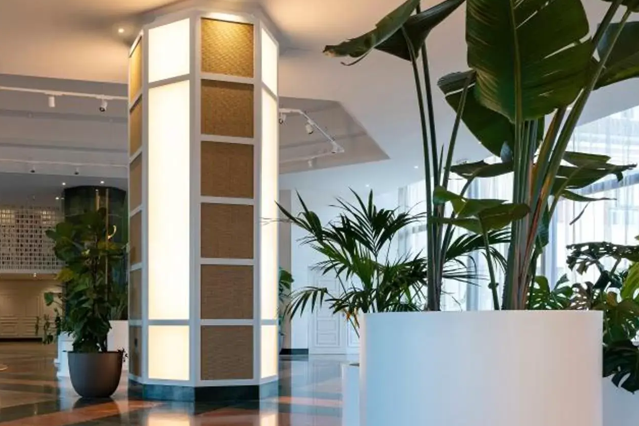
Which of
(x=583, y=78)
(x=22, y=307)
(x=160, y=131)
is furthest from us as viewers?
(x=22, y=307)

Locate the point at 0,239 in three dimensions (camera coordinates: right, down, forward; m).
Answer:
(-9.52, 0.69, 18.94)

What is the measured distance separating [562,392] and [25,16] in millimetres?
6275

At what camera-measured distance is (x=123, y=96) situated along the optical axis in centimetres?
1082

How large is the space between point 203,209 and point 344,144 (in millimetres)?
7403

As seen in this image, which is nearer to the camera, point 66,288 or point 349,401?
point 349,401

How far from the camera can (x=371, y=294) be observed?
11.9 ft

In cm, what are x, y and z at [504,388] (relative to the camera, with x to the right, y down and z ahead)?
(62, 62, 251)

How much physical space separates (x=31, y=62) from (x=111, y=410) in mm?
4477

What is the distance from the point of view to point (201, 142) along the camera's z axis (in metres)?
6.87

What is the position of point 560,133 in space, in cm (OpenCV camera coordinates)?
(85, -26, 292)

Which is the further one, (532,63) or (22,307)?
(22,307)

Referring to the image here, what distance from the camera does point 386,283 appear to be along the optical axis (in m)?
3.76

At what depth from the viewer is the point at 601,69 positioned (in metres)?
2.79

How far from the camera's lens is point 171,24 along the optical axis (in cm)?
712

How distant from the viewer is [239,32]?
7269mm

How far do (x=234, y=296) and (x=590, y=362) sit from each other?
4.56 m

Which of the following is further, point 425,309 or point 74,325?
point 74,325

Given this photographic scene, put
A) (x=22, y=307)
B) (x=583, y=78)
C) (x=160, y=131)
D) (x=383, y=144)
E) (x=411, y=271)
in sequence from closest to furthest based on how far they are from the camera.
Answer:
(x=583, y=78), (x=411, y=271), (x=160, y=131), (x=383, y=144), (x=22, y=307)

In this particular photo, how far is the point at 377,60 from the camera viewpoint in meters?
9.15

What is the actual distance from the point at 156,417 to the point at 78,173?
31.9 feet

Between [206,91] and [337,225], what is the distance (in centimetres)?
390

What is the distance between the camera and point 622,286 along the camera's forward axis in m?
4.70
